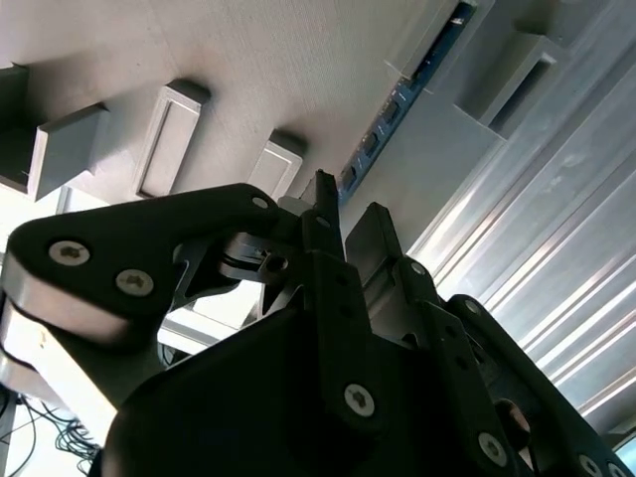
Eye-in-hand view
The distance of the surface at (214,29) from the surface at (281,416) is about 15cm.
Of the surface at (553,169) and the surface at (35,152), the one sitting further away is the surface at (553,169).
From the look of it, the surface at (376,180) is 19cm from the camera.
Behind the surface at (281,416), at a greater camera distance, sits the surface at (195,66), by 10cm.
The scene depth at the surface at (333,18) is 15cm.
From the look of it, the surface at (214,29) is 16cm from the camera.
